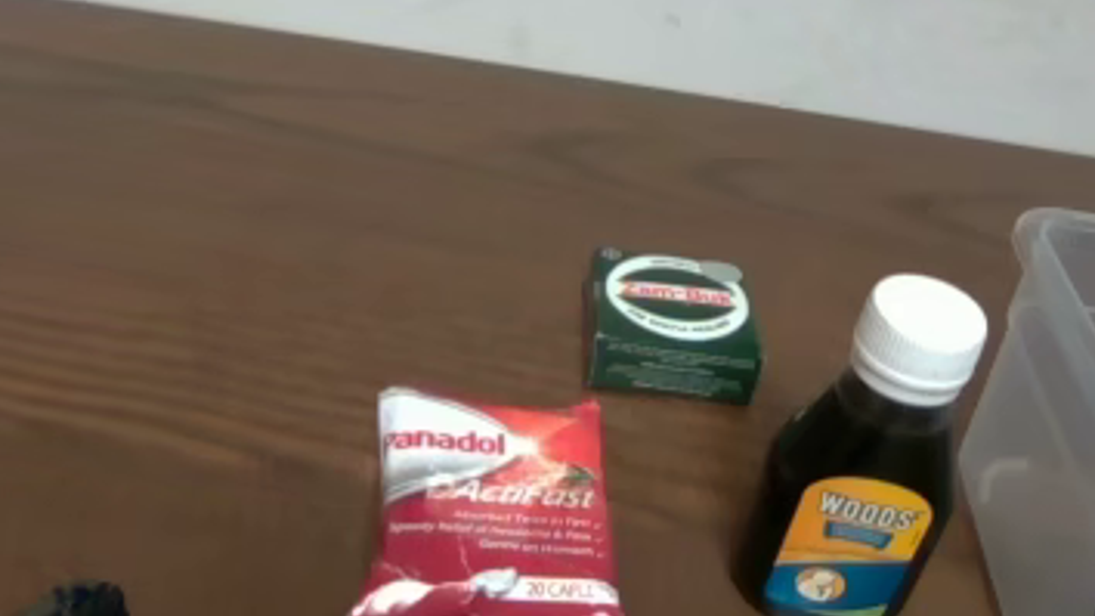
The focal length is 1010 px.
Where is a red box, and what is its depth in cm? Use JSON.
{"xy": [490, 546], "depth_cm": 26.0}
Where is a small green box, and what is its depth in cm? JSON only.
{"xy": [672, 320], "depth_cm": 37.4}
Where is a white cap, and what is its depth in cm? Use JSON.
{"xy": [923, 335], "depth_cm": 23.9}
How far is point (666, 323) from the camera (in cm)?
37.2
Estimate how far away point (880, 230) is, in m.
0.51
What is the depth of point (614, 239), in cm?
46.6
